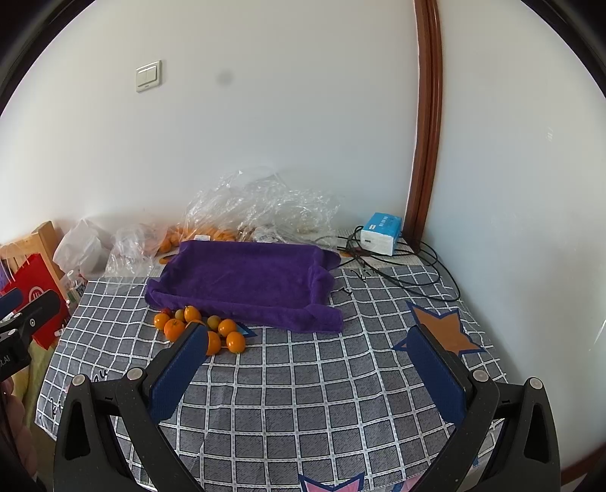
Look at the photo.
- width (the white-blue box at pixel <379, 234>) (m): 0.09
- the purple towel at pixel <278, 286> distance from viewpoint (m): 0.47
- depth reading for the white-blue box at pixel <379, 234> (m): 0.56
